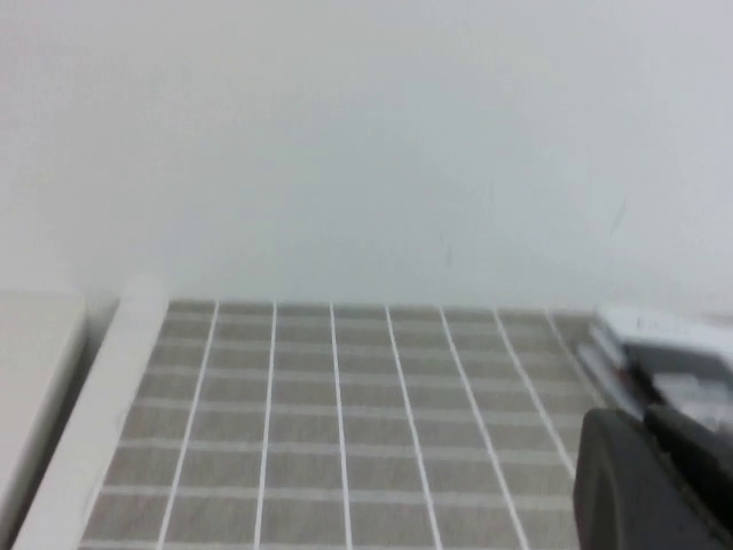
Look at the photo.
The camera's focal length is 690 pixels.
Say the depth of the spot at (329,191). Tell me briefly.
59.1 centimeters from the camera.
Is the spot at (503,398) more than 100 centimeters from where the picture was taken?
No
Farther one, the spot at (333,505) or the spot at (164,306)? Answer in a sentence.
The spot at (164,306) is deeper.
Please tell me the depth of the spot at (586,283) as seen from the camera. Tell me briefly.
Somewhere near 64.9 centimeters.
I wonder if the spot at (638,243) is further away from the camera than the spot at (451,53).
Yes
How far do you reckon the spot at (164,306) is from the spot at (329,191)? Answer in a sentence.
They're about 18.6 centimeters apart.
